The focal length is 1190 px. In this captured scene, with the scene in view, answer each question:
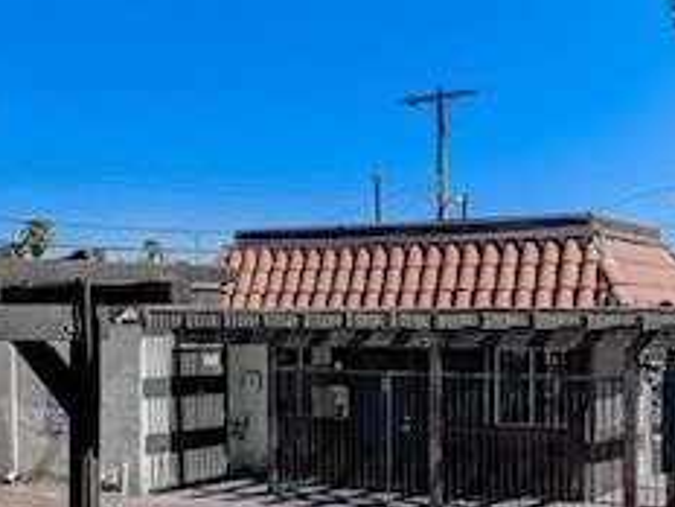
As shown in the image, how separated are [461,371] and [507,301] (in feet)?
5.91

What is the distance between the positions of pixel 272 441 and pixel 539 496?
13.6 feet

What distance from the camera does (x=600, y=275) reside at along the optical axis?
1782 cm

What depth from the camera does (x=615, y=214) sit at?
758 inches

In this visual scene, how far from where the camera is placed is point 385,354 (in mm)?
19821

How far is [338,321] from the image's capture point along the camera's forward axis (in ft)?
58.9

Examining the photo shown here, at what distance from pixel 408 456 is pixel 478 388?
1514mm

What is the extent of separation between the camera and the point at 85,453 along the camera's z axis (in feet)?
16.9

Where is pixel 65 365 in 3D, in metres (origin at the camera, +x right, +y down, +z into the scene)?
(-1.22, 0.50, 5.22)

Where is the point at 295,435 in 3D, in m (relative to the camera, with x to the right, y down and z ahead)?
(-0.71, 3.09, 20.21)

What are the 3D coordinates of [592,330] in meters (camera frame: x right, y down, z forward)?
(3.30, 1.06, 16.57)

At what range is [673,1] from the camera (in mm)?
25203

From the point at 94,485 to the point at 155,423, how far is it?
14.3 m

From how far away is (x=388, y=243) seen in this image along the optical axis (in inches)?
783

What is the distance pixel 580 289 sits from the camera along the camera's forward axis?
703 inches

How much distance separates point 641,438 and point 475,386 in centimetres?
342

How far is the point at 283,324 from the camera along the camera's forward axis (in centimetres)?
1849
